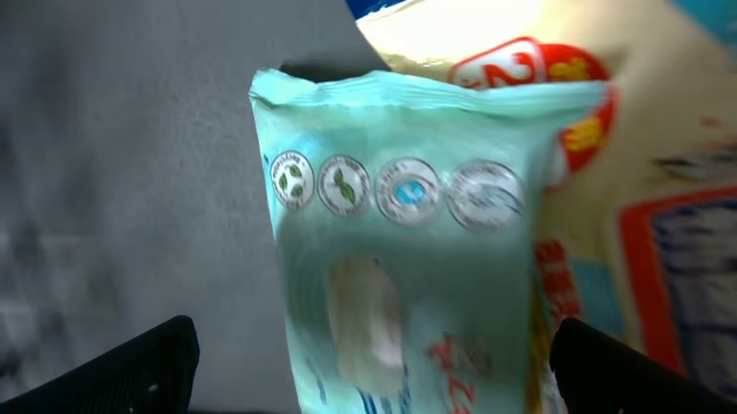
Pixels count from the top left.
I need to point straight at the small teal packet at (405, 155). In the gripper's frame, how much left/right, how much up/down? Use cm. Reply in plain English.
Aligning the claw with the small teal packet at (405, 155) in gripper coordinates takes 0.9 centimeters right and 4.5 centimeters up.

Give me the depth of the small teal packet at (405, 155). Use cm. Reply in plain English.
The small teal packet at (405, 155) sits 8.6 centimeters from the camera.

